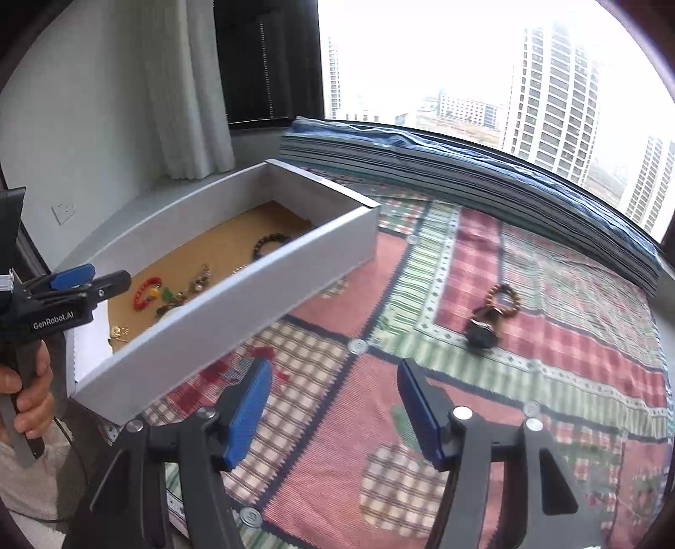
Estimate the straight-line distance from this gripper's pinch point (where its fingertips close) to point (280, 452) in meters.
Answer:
0.173

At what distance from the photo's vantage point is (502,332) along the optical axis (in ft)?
1.023

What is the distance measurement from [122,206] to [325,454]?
43.63 inches

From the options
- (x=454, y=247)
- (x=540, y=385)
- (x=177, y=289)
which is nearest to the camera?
(x=540, y=385)

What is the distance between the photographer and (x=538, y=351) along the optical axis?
27.6 centimetres

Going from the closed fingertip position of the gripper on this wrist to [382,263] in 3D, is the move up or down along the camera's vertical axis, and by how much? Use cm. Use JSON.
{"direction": "up", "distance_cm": 8.3}

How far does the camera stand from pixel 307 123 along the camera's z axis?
25.54 inches

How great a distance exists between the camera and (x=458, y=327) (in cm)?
32.7

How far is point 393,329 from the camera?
332 mm

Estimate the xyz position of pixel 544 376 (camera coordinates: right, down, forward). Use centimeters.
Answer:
(29.0, 11.5, 25.3)

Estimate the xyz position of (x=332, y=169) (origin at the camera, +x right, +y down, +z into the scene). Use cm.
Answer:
(-0.3, -33.0, 64.7)

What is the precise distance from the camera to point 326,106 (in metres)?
0.685

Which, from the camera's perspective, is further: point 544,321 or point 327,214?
point 327,214

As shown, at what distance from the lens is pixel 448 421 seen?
0.070m

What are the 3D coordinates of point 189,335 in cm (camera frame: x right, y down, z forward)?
(-15.9, 4.8, 25.4)

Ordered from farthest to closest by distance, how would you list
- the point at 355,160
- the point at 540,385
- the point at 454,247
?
the point at 355,160
the point at 454,247
the point at 540,385

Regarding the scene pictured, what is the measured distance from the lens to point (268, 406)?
26.5cm

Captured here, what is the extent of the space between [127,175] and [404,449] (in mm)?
1187

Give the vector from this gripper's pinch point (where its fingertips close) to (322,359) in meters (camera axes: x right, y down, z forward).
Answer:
(-0.014, 0.045, 0.177)

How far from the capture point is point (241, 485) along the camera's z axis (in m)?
0.196

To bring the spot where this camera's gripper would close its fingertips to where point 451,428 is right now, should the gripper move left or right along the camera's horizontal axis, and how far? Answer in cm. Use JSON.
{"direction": "right", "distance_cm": 3.6}

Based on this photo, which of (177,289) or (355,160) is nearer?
(177,289)

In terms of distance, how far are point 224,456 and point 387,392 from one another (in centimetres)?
24.4

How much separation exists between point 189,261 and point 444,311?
45.4 centimetres

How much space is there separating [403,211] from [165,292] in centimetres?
49.3

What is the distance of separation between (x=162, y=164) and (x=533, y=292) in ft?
4.259

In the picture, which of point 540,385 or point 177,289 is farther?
point 177,289
